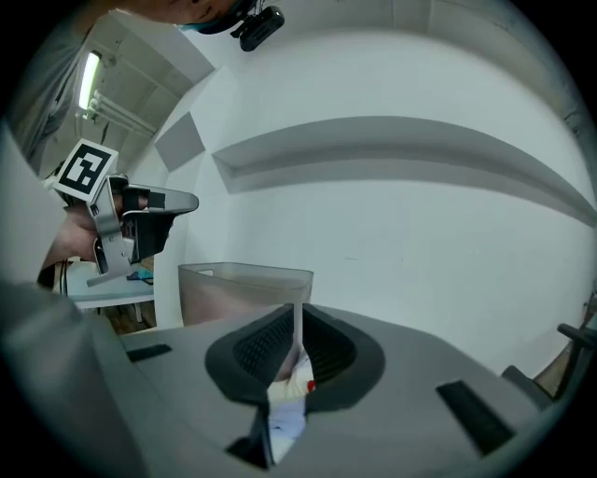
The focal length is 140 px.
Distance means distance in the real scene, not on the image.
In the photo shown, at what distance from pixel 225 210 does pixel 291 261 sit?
0.423 metres

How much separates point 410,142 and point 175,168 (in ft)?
3.732

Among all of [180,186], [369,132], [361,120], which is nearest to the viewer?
[361,120]

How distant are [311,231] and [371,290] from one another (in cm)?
29.7

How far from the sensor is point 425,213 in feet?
1.290

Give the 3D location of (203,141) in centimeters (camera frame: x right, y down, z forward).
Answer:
(-42.1, -43.1, 48.7)

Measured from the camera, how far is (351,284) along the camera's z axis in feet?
1.472

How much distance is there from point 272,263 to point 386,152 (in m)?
0.633

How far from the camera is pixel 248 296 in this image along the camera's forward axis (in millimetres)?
242

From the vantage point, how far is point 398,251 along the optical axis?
16.27 inches

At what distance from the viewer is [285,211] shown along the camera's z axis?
1.826ft

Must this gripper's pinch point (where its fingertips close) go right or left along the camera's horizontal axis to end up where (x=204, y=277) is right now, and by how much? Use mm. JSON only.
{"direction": "left", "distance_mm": 193}

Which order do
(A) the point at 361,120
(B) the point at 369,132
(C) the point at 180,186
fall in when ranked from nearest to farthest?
1. (A) the point at 361,120
2. (B) the point at 369,132
3. (C) the point at 180,186

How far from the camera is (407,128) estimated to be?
333 mm

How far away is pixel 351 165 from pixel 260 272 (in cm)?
53.0

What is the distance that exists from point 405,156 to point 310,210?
0.442 meters

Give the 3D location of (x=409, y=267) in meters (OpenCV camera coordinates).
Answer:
(0.369, 0.098, 0.396)

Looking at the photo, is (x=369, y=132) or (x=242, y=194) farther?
(x=242, y=194)

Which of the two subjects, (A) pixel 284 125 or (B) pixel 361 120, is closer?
(B) pixel 361 120

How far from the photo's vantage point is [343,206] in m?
0.488

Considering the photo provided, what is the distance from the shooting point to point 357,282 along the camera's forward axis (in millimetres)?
443

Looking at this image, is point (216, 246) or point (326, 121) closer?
point (326, 121)

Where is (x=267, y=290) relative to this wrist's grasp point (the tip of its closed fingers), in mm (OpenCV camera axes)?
(-47, 40, 129)

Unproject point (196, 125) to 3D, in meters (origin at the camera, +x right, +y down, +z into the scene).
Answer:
(-0.441, -0.486, 0.433)

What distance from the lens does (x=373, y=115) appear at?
0.323 meters

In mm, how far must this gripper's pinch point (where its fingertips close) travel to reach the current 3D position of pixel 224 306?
224

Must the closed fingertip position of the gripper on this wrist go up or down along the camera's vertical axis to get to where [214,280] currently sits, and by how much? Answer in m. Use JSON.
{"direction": "down", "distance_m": 0.034}
